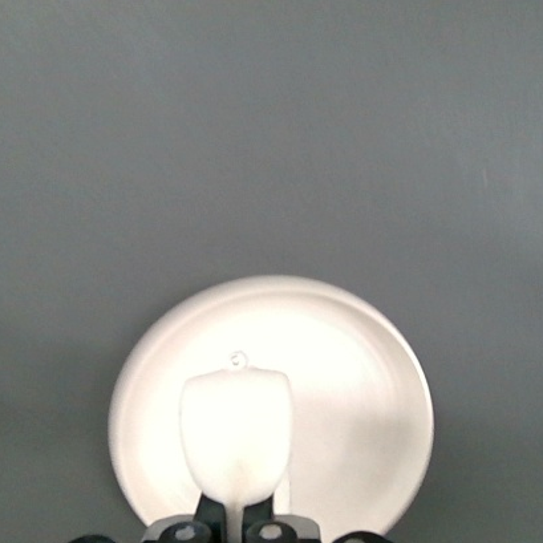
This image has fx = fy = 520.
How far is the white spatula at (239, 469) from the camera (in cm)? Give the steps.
Real size ≈ 2.6 cm
Edge pixels: (189, 469), (286, 469)
Size in pixels = 286 - 189 = 97 px
Depth = focal length · real size / size in pixels = 520 · 2.6 / 97 = 13.9 cm
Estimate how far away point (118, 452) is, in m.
0.307
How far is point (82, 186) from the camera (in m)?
0.298
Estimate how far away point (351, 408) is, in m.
0.338
